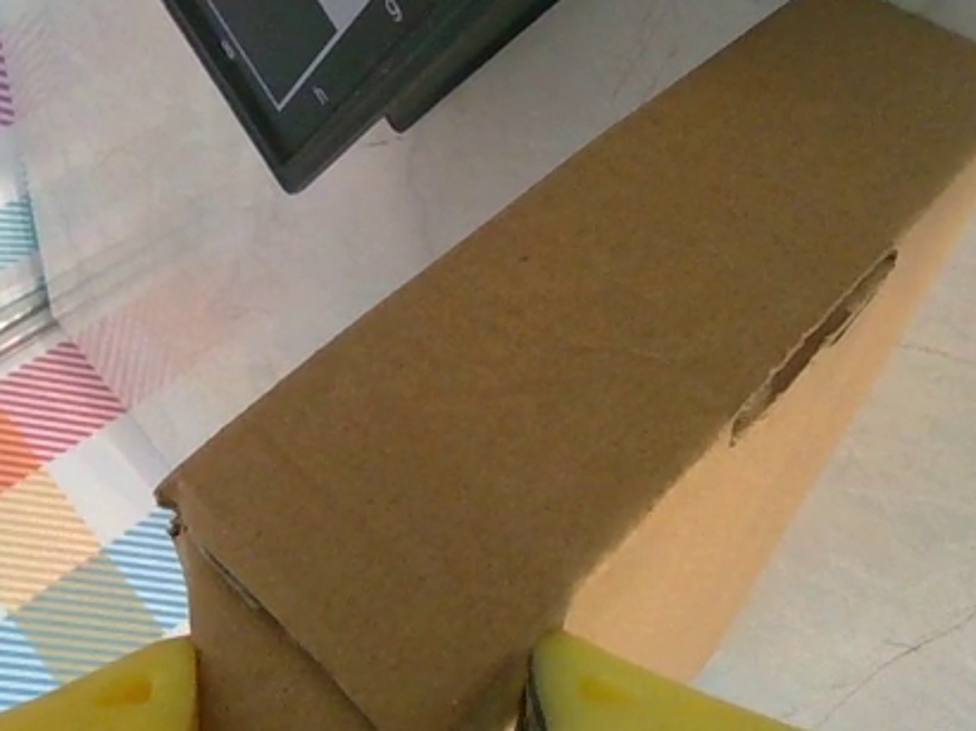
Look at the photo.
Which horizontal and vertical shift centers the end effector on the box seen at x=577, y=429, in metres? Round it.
You'd go 0.02 meters to the right and 0.02 meters up.
